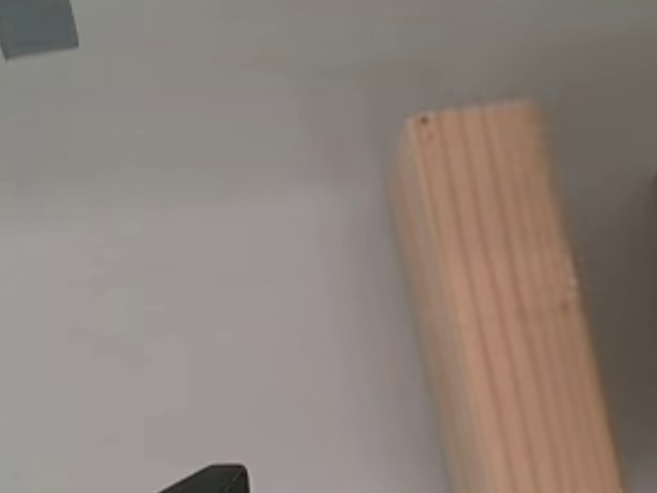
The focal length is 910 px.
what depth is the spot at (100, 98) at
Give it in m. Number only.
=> 0.303
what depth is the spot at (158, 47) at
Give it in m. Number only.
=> 0.307
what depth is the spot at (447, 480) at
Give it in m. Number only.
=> 0.276
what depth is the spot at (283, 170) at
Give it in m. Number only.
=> 0.299
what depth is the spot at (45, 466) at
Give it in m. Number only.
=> 0.274
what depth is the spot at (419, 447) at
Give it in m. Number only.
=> 0.279
